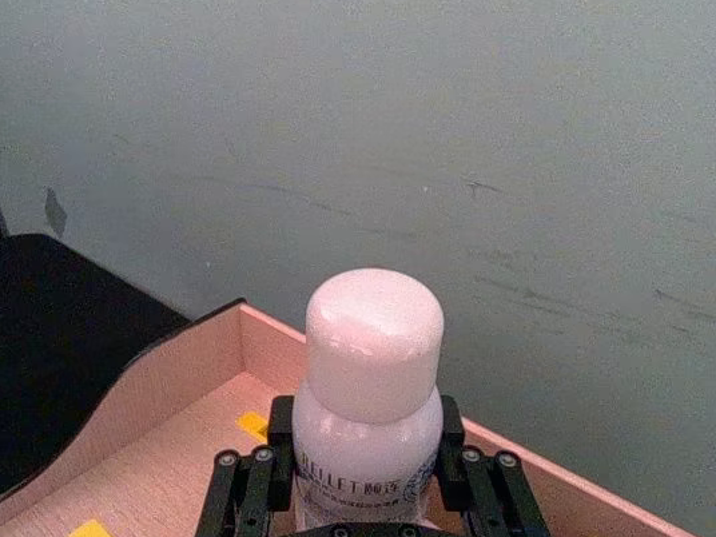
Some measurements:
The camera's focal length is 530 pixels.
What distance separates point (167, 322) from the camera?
0.572 m
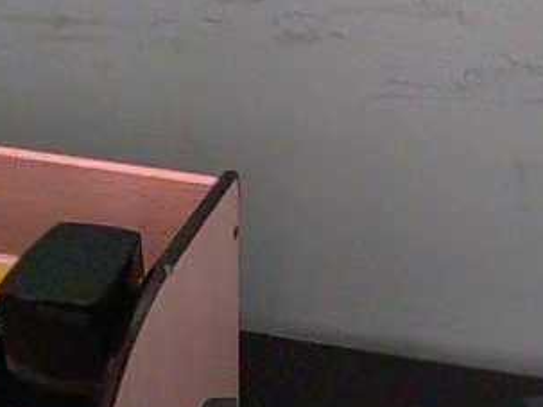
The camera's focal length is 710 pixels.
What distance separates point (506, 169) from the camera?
0.334 m
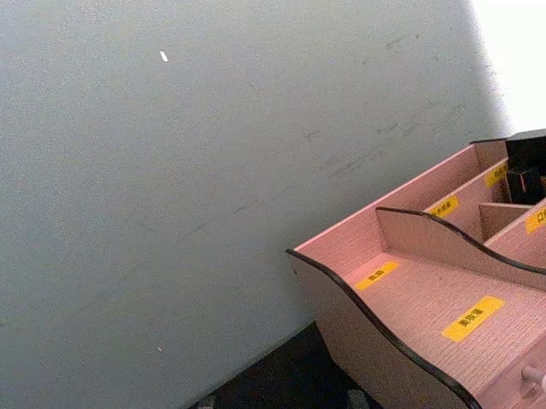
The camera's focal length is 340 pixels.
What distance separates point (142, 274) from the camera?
0.353 m
